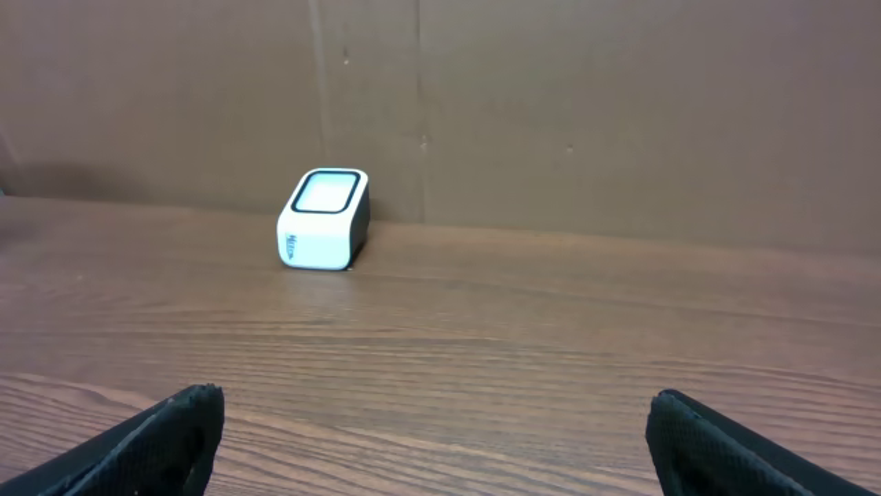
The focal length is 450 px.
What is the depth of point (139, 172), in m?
0.747
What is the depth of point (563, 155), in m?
0.572
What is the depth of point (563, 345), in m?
0.396
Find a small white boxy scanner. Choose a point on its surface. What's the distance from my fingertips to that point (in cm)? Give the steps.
Where the fingertips would meet: pixel (435, 409), depth: about 9.5 cm
Small white boxy scanner: pixel (325, 214), depth: about 52.1 cm
Ahead = object depth - fingertip depth = 52.1 - 9.5 = 42.6 cm
Right of the fingertips: about -12.9 cm
Down from the fingertips: about -7.1 cm
Distance = sqrt(ahead^2 + right^2 + down^2) = sqrt(42.6^2 + (-12.9)^2 + (-7.1)^2) = 45.1 cm
